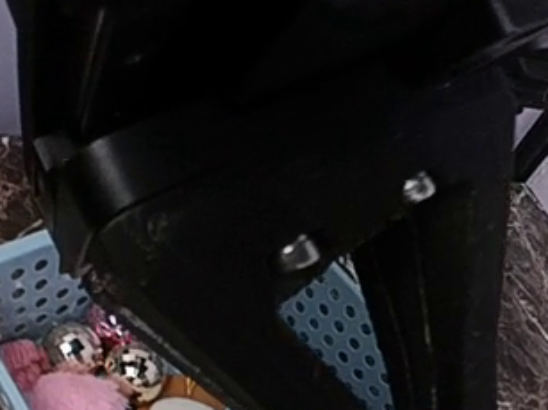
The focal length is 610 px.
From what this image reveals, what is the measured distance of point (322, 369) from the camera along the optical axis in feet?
0.262

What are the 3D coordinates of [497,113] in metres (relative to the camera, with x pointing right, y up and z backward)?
(0.033, 0.015, -0.088)

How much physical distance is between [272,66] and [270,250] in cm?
2.2

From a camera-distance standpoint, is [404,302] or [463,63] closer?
[463,63]

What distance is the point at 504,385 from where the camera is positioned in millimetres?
464

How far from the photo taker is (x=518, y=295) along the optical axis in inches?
22.04

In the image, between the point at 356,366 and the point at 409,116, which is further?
the point at 356,366

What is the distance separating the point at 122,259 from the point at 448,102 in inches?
1.94

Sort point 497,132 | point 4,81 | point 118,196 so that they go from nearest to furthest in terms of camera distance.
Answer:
1. point 118,196
2. point 497,132
3. point 4,81

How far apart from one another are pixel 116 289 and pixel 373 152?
3.7 cm

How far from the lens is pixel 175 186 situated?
0.223 ft

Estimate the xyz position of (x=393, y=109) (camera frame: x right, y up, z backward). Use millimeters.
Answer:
(16, 13, -80)

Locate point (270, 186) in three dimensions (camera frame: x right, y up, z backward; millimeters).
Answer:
(0, 2, -73)

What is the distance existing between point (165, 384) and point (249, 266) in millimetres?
307

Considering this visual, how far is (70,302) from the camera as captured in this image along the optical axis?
350mm

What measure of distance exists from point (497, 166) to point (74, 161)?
0.200 ft

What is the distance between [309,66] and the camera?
0.068 meters

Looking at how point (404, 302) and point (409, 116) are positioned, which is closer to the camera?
point (409, 116)

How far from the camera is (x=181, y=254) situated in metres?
0.069

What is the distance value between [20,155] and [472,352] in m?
0.442

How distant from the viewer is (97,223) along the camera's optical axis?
0.067 meters

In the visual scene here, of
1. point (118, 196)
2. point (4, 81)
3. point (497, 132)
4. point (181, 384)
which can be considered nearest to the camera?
point (118, 196)

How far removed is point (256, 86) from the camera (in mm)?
67
